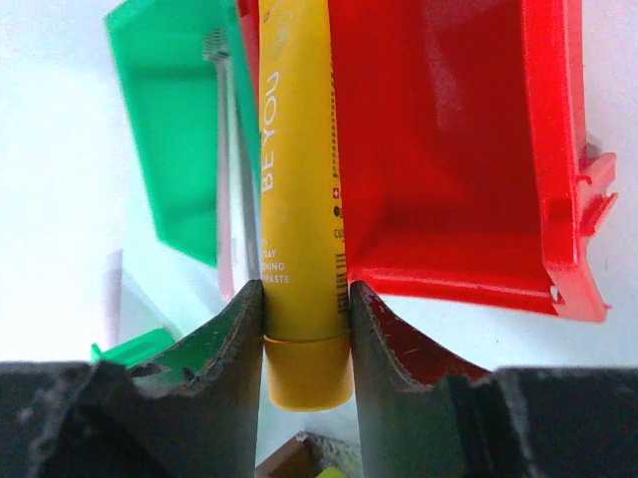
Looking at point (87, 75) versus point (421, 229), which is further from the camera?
point (87, 75)

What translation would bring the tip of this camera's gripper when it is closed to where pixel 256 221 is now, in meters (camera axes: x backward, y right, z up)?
(-0.112, -0.034, 0.028)

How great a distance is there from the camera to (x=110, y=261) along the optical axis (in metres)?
0.529

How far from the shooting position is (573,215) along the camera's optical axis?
0.122m

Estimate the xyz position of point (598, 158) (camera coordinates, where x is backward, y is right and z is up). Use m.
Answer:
(-0.167, 0.108, 0.031)

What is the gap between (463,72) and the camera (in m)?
0.200

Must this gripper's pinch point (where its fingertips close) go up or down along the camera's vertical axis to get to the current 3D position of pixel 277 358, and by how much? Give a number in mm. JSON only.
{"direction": "down", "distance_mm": 18}

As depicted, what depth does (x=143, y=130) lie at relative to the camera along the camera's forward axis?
0.268 metres

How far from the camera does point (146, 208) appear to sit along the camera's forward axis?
17.47 inches

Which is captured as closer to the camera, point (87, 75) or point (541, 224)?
point (541, 224)

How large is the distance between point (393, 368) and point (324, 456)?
305 mm

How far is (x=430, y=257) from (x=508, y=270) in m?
0.039

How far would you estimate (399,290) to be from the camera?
204 millimetres

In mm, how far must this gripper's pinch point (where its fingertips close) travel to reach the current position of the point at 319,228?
31

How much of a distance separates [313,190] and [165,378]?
0.072 m

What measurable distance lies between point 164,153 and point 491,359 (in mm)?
232

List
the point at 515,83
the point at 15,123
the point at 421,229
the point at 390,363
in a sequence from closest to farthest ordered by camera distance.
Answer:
the point at 390,363, the point at 515,83, the point at 421,229, the point at 15,123

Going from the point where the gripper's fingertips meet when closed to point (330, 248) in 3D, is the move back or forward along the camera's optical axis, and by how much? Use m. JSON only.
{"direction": "back", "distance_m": 0.021}

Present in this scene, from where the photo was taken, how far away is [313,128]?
12.7cm

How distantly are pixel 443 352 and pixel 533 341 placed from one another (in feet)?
0.500

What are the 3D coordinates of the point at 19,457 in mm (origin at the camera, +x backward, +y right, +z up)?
(-30, -22, -16)

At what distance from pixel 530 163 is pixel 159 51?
0.226 m

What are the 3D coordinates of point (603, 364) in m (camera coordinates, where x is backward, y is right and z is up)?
(-0.196, 0.129, -0.057)

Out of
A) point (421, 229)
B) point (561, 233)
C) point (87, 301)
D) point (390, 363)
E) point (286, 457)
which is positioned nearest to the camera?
point (390, 363)

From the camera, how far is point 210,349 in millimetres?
87

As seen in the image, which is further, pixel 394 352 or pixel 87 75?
pixel 87 75

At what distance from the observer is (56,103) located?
37.8 cm
